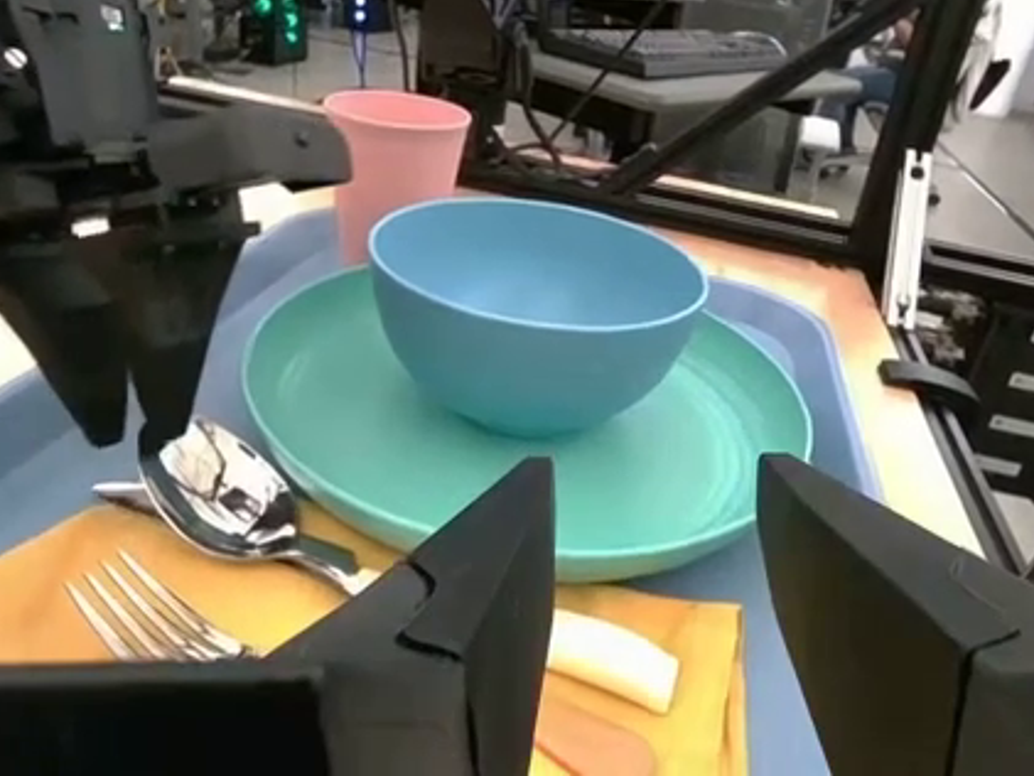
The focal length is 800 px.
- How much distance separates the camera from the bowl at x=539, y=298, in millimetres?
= 416
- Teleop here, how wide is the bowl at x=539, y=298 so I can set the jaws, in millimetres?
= 124
